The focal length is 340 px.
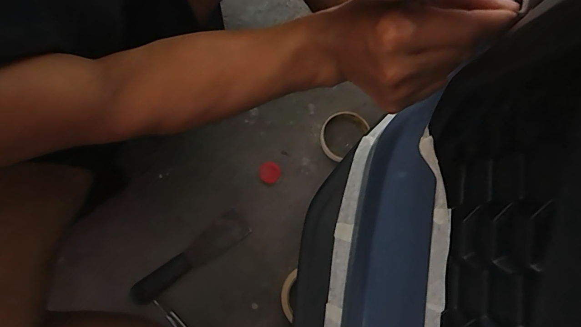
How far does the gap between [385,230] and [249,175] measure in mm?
297

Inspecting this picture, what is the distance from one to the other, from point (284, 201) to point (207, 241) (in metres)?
0.135

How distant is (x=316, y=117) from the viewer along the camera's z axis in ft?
1.941

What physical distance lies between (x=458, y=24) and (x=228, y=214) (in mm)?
415

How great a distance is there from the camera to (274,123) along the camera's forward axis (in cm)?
58.5

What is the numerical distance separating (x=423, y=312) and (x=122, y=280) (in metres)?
0.427

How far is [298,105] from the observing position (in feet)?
1.945

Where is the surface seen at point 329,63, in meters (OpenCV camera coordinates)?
(0.032, -0.082, 0.290)

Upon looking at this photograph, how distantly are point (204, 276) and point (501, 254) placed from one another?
0.396 m

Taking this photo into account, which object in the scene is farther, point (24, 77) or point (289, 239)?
point (289, 239)

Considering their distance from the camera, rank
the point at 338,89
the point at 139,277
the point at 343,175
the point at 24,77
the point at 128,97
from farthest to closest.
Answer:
the point at 338,89 → the point at 139,277 → the point at 343,175 → the point at 128,97 → the point at 24,77

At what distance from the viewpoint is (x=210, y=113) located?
309 millimetres

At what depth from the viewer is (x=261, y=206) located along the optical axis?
546 mm

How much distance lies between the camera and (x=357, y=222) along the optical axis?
34.8 centimetres

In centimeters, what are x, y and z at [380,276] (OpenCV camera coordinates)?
(7.6, 9.7, 29.7)

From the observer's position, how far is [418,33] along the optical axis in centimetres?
22.0

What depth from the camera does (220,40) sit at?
299 mm

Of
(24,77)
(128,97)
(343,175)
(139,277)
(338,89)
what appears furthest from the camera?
(338,89)

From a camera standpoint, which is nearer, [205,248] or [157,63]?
[157,63]

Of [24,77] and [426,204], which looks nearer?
[24,77]

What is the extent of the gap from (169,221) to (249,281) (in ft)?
0.522

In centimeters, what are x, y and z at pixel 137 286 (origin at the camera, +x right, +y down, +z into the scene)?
(-22.9, 18.4, 49.6)

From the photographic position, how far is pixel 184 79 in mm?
289
